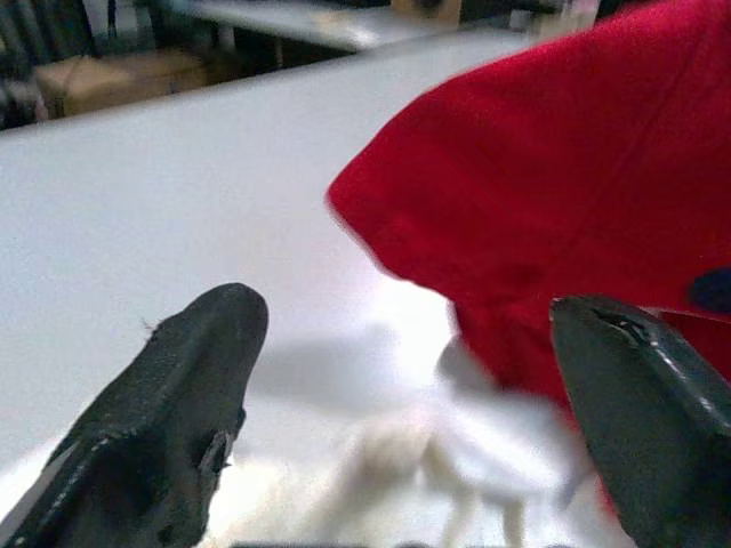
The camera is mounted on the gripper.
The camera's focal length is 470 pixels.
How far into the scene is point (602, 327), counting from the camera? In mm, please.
81 mm.
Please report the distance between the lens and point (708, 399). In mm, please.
About 62 mm from the camera.
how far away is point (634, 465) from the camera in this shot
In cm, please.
About 7.1 cm.
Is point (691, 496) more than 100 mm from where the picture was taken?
nope
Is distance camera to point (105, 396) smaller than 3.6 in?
yep
